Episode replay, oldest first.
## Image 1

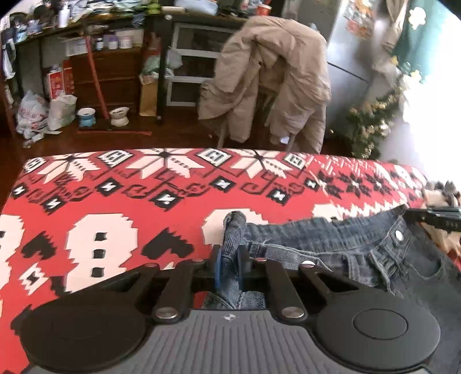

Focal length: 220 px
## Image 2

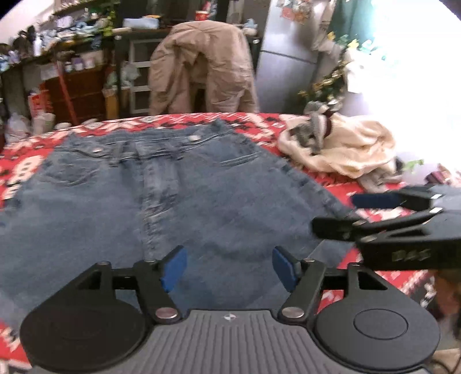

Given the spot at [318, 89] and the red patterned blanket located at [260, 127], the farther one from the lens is the spot at [318, 89].
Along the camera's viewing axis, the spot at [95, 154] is 29.2 cm out.
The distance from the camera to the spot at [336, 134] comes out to 35.5 cm.
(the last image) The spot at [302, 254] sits 22.1 cm from the camera.
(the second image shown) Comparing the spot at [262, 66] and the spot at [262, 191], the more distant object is the spot at [262, 66].
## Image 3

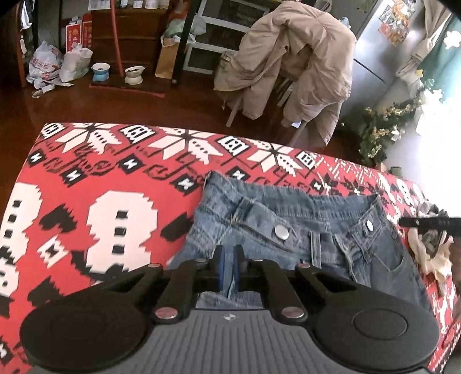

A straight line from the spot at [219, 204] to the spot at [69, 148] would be 19.6 cm long.
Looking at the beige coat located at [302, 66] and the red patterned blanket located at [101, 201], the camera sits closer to the red patterned blanket.
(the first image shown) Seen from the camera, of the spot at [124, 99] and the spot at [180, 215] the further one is the spot at [124, 99].
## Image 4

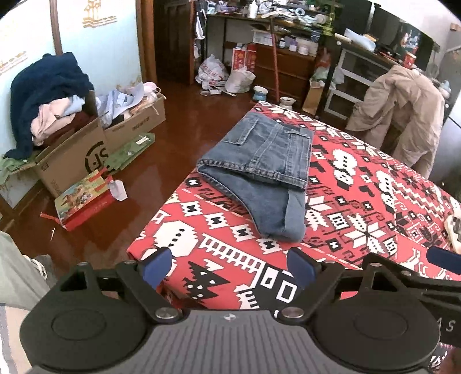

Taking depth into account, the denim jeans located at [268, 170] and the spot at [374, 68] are 174.4 cm apart.
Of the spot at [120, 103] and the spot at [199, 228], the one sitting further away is the spot at [120, 103].
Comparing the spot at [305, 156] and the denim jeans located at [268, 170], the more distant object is the spot at [305, 156].
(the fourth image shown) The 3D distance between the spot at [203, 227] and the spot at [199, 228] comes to 0.6 cm.
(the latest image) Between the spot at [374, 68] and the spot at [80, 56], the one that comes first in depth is the spot at [80, 56].
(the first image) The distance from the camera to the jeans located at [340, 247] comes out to 20.2 cm.
